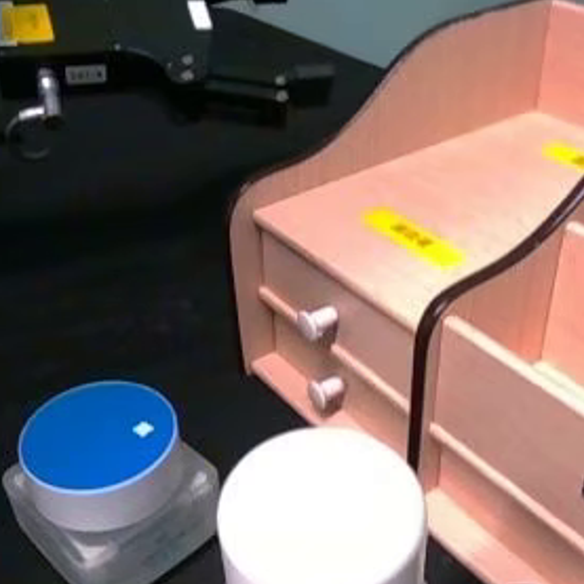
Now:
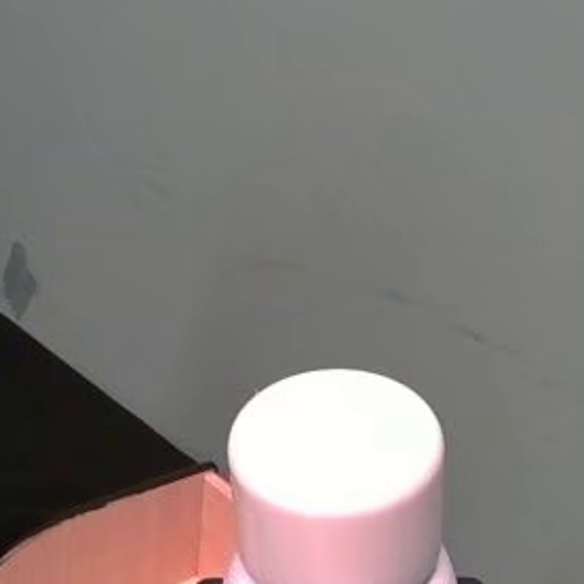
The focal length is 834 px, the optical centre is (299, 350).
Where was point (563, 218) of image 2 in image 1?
out of view
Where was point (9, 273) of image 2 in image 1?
out of view
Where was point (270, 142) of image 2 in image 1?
out of view
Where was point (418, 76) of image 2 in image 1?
out of view
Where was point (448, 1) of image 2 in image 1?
out of view
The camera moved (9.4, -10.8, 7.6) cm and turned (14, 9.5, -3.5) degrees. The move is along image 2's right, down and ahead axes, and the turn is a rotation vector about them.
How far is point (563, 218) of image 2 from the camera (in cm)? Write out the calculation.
Match in image 1: out of view, so can't triangulate
Estimated depth ≈ 35.4 cm
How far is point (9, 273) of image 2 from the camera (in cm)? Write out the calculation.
Match in image 1: out of view, so can't triangulate
Estimated depth ≈ 78.1 cm
